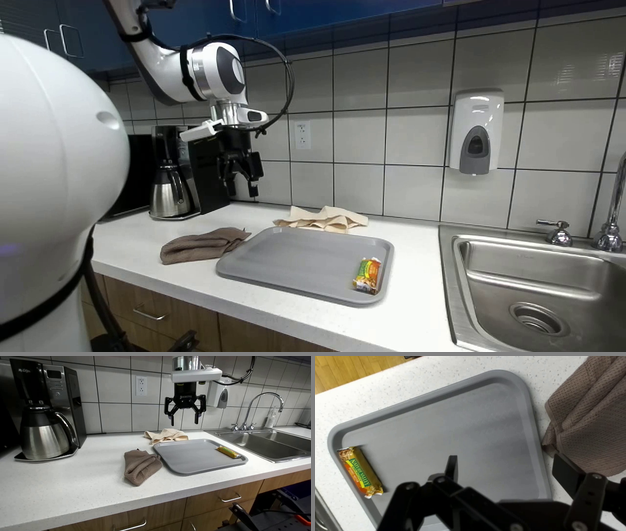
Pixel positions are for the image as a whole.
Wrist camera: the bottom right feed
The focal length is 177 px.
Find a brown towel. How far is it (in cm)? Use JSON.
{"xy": [592, 429], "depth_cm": 27.6}
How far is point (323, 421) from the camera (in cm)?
36.9
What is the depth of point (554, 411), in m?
0.289
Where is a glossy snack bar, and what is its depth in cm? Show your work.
Position in the image: (361, 471)
Opposite edges: (346, 447), (374, 494)
Size in the image = sqrt((374 - 346)^2 + (494 - 447)^2) = 55 px
Real size ≈ 11.6 cm
Distance from the camera = focal length * real size / size in the image = 177 * 11.6 / 55 = 37.3 cm
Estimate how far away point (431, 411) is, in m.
0.333
